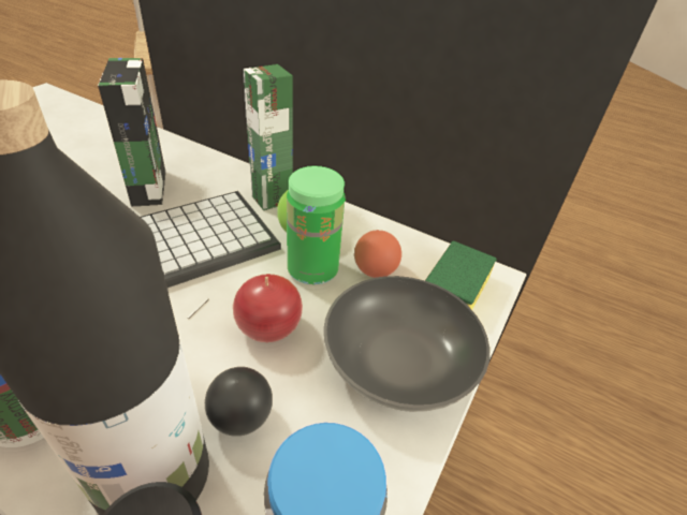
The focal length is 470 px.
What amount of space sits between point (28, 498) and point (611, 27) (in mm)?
811

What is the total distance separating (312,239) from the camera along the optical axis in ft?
1.635

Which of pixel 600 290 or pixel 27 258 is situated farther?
pixel 600 290

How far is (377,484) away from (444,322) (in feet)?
0.801

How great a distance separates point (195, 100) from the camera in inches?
43.16

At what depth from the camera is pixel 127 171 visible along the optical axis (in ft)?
1.969

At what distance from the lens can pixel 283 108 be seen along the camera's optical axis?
0.571 meters

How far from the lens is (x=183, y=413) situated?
0.300 metres

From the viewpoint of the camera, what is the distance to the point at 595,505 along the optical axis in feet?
3.549

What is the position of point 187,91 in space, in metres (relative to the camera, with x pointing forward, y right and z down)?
(1.095, -0.363, -0.385)

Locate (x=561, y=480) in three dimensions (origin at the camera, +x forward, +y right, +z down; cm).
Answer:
(112.1, 51.9, 52.9)

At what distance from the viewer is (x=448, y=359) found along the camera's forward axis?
18.71 inches

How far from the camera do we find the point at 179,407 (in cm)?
29.3

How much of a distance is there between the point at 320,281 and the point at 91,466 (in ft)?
1.011

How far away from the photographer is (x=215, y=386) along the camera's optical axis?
0.384m

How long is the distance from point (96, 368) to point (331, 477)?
14.8cm

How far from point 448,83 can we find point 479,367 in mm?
514

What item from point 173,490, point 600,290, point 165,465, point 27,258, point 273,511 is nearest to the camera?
point 27,258

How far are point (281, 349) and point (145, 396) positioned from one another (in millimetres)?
229

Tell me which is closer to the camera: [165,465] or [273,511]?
[273,511]

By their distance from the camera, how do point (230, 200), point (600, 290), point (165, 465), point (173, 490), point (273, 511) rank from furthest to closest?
point (600, 290) → point (230, 200) → point (165, 465) → point (273, 511) → point (173, 490)

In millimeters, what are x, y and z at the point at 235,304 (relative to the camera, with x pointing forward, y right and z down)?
(457, -105, 45)
